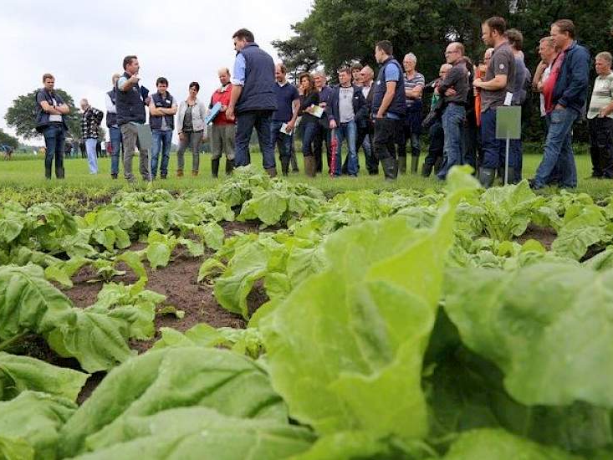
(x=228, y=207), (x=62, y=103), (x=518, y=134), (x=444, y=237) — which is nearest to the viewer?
(x=444, y=237)

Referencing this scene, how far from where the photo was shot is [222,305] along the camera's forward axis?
9.61 feet

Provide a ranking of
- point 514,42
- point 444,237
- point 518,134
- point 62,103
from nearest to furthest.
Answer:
point 444,237
point 518,134
point 514,42
point 62,103

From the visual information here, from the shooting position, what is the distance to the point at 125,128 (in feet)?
35.9

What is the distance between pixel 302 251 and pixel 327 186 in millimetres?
5742

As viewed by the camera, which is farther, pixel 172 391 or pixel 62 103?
pixel 62 103

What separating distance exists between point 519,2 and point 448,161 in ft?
117

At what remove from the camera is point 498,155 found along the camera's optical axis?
334 inches

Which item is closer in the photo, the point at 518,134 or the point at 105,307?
the point at 105,307

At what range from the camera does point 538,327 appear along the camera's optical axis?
739mm

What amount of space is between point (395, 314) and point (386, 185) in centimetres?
780

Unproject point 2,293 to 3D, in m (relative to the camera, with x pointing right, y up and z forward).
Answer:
(-1.06, -0.22, 1.97)

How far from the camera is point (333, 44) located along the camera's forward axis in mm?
42076

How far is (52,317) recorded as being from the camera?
77.5 inches

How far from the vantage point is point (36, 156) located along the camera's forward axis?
50.7 metres

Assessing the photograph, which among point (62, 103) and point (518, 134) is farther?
point (62, 103)

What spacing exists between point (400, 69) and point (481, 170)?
2.11m

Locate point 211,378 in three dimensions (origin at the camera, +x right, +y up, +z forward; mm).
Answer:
(-166, -260, 1001)

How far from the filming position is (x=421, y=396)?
2.37 feet

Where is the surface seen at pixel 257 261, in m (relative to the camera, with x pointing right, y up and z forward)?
(-0.27, -0.17, 3.11)

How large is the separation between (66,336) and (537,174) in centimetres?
692

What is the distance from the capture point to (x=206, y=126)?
12931 mm

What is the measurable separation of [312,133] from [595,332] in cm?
1195
